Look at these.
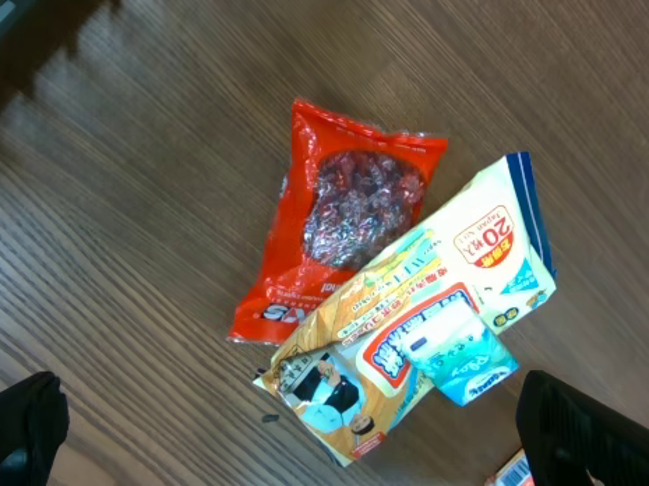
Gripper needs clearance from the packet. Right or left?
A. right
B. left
B.
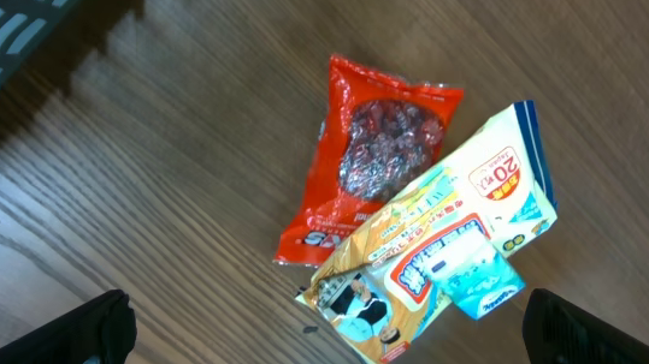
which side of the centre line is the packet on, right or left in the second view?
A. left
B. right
B.
